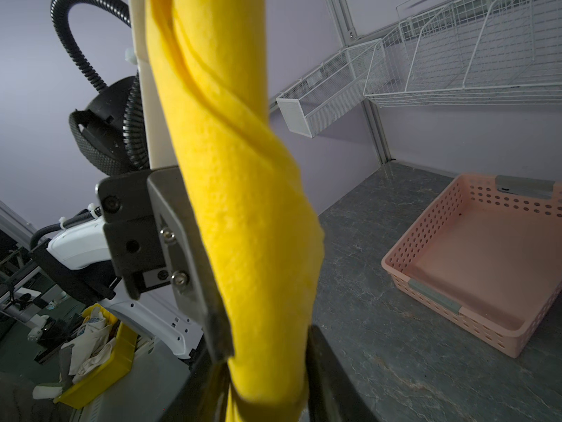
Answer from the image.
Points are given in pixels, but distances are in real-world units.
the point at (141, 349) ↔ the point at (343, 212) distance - 80.0 cm.
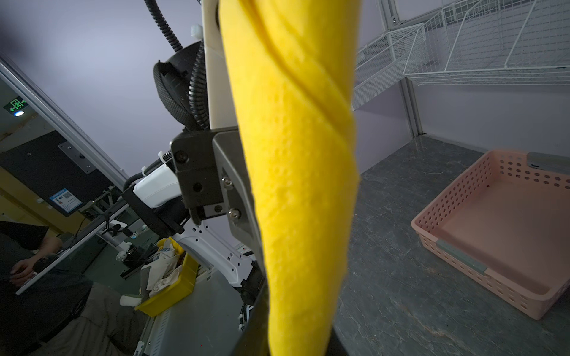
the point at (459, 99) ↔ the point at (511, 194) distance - 29.7 cm.
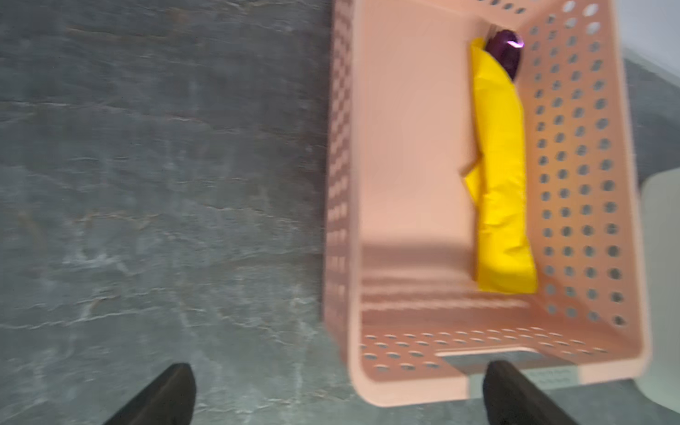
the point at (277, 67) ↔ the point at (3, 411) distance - 25.3 cm.
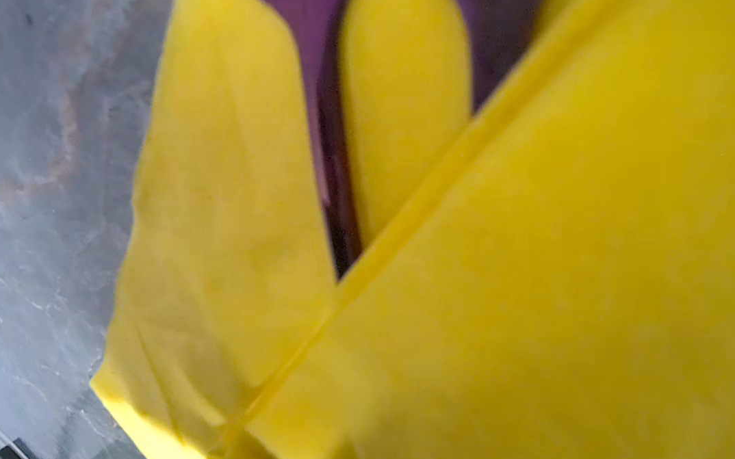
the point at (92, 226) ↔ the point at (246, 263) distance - 6.3 cm.
